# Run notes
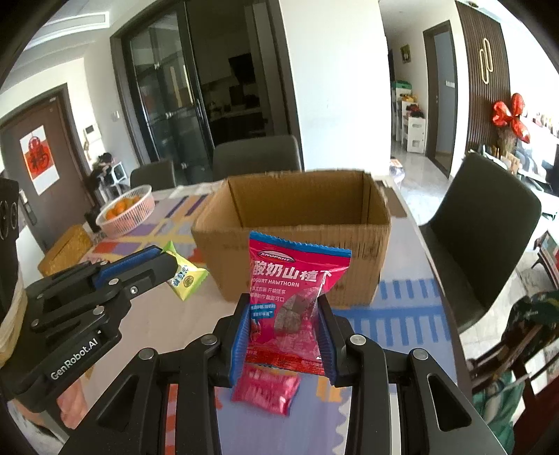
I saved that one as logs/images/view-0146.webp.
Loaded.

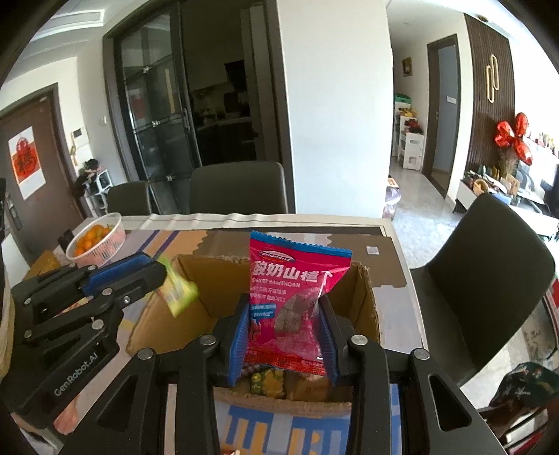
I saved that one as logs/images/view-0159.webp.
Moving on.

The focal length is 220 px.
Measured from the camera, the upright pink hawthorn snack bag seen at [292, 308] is 10.1 cm away.
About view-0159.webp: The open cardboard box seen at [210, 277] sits 27.0 cm from the camera.
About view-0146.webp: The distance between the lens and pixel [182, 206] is 66.3 cm.
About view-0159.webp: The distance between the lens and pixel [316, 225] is 55.6 cm.
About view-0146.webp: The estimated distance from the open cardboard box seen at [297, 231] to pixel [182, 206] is 58.0 cm.
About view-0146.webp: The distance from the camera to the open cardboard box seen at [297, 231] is 21.6 cm.
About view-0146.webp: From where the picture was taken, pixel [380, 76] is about 91.1 cm away.
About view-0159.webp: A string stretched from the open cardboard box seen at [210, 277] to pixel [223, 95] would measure 373.1 cm.
